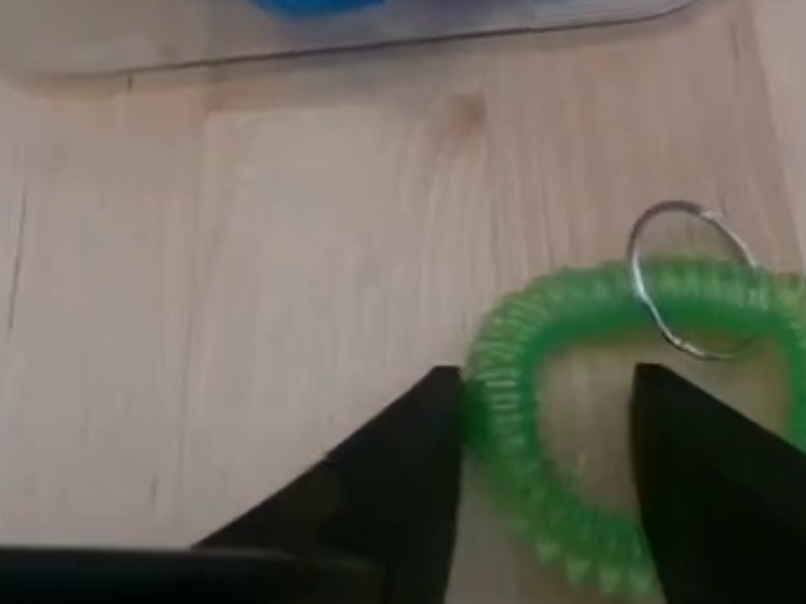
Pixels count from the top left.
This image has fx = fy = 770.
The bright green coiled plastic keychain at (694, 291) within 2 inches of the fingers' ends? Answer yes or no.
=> yes
